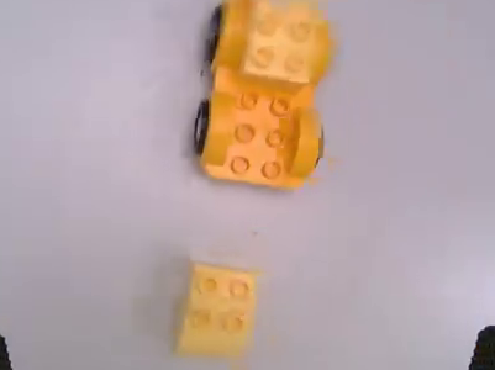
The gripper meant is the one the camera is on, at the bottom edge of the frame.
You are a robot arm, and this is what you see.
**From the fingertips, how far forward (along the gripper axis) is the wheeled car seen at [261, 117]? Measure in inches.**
Approximately 6.2 in.

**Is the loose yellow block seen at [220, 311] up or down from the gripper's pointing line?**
Move the gripper down.

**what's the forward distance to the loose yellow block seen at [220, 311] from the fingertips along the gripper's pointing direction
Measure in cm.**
11.1 cm from the fingertips.

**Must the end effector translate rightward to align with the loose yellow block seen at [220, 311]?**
No

